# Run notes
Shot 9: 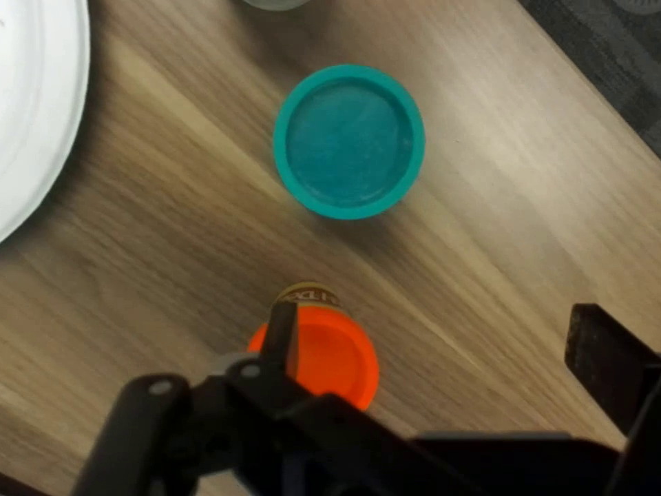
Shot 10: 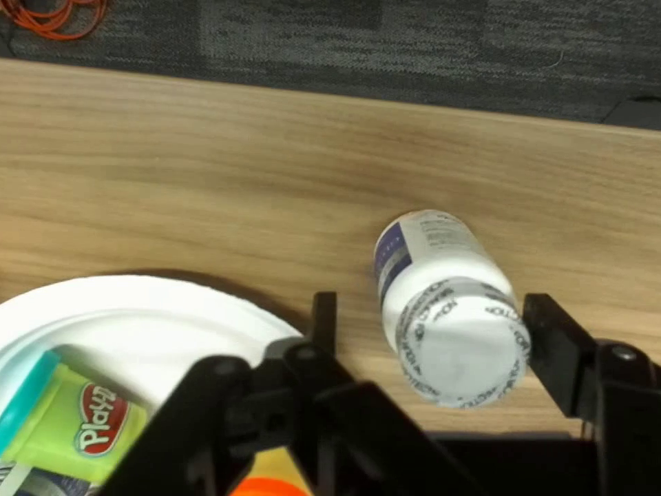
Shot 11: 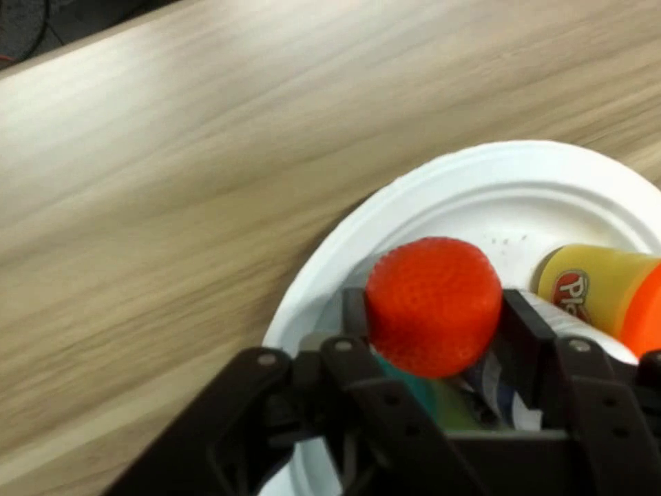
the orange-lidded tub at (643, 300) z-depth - 6.7 inches.
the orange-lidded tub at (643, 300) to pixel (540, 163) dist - 2.4 inches.
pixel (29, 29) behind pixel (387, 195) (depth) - 35.2 inches.
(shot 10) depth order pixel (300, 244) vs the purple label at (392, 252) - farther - Pixel (300, 244).
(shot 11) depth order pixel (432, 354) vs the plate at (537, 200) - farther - The plate at (537, 200).
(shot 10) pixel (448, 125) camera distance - 8.4 inches.
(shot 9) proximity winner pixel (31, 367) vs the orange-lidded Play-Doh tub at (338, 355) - The orange-lidded Play-Doh tub at (338, 355).
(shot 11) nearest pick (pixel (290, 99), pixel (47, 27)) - Pixel (290, 99).
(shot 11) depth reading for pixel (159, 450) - 3.5 inches.
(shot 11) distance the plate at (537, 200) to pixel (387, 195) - 2.6 inches.
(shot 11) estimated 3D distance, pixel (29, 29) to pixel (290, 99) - 45.7 inches.
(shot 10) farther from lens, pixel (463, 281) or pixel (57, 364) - Pixel (57, 364).
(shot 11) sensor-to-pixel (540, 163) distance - 7.7 inches.
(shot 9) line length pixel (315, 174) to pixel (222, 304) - 3.7 inches.
